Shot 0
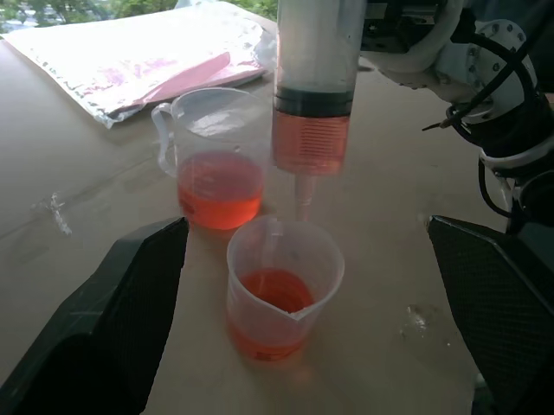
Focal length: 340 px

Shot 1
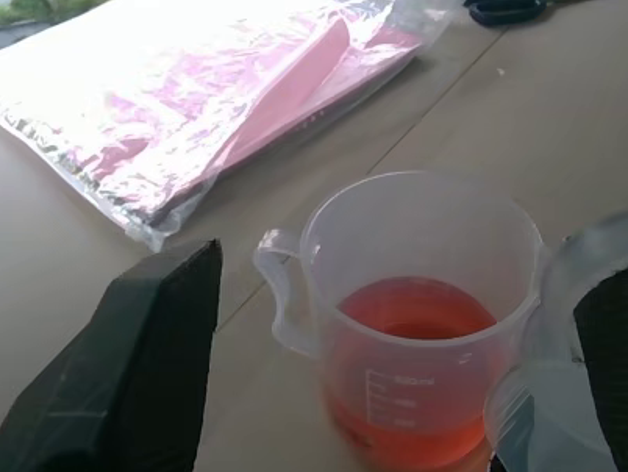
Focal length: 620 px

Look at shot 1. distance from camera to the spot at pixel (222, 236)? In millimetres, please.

Roughly 393 millimeters

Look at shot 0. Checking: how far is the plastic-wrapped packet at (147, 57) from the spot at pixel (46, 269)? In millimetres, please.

Roughly 383 millimeters

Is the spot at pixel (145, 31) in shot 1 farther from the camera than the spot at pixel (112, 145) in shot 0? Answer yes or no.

Yes

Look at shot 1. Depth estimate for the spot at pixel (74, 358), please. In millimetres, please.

Roughly 66 millimeters

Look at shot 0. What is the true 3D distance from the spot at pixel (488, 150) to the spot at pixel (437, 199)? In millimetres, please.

Roughly 128 millimeters

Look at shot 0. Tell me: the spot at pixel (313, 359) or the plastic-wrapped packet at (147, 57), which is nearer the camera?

The spot at pixel (313, 359)

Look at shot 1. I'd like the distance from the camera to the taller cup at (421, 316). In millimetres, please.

Roughly 269 millimeters

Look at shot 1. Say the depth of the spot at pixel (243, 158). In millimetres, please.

Roughly 420 millimeters

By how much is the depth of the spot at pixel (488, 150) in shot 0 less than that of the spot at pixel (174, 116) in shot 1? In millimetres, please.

155 millimeters

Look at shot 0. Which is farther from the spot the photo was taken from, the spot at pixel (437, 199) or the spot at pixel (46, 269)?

The spot at pixel (437, 199)

